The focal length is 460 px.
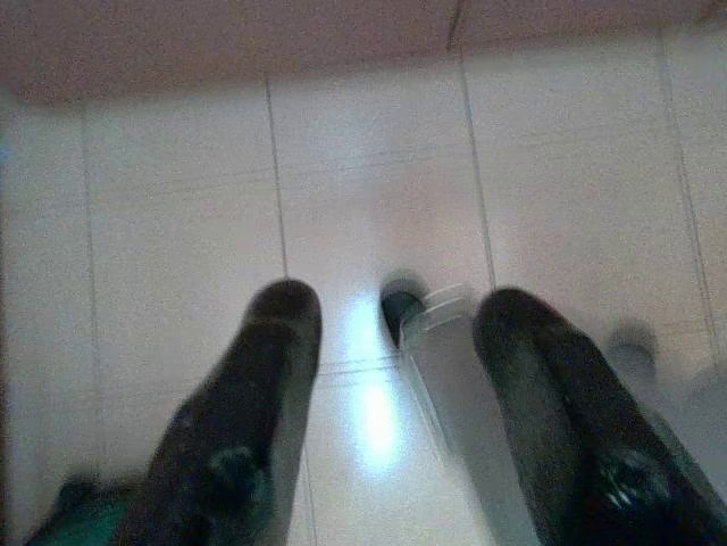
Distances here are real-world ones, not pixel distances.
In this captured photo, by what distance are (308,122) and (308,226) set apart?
0.15 metres

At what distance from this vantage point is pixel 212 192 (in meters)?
0.68

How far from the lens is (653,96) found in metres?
0.66

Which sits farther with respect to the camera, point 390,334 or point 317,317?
point 390,334

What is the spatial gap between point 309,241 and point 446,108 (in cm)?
27.9

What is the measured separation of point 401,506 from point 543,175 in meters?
0.53

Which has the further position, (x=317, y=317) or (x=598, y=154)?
(x=598, y=154)

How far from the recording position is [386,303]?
64.7 centimetres

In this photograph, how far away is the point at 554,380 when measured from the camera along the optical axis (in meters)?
0.07

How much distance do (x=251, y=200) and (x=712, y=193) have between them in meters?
0.67

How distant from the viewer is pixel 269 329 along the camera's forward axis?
2.99 inches

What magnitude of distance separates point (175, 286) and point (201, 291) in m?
0.04

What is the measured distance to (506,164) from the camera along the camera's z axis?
26.25 inches

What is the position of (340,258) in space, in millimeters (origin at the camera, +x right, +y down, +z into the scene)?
(-40, -19, 671)

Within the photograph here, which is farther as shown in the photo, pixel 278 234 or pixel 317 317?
pixel 278 234

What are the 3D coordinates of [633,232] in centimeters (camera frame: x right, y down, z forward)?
(38.6, -5.7, 65.6)

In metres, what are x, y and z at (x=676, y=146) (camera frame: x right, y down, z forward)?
(0.448, -0.182, 0.654)

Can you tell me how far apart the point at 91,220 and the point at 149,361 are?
23.2 centimetres

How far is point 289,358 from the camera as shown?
0.07 m

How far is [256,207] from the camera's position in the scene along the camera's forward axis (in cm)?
67.4

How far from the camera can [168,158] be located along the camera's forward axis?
681 mm
